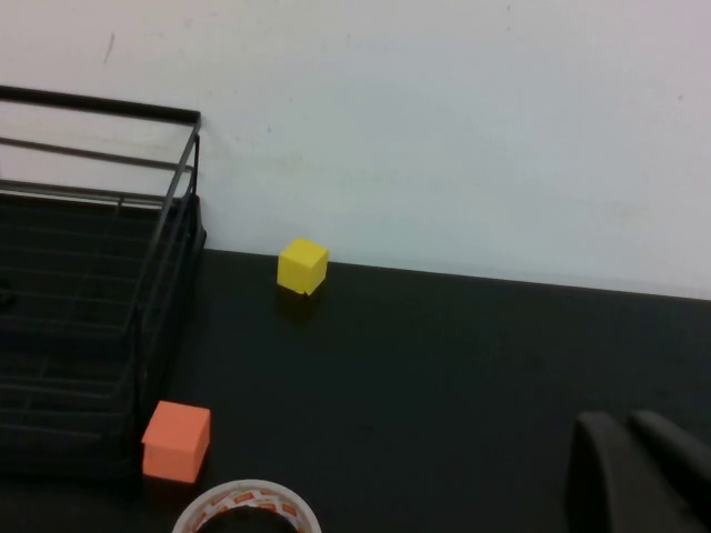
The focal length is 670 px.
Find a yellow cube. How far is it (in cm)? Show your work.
Location: (304, 260)
Edges: (292, 290), (312, 242)
Size in the image = sqrt((312 - 292)^2 + (290 - 242)^2) = 52 px
Real size ≈ 5.1 cm
Depth = focal length * real size / size in the image = 670 * 5.1 / 52 = 65.7 cm
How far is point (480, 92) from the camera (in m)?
0.61
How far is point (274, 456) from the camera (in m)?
0.50
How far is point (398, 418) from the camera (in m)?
0.55
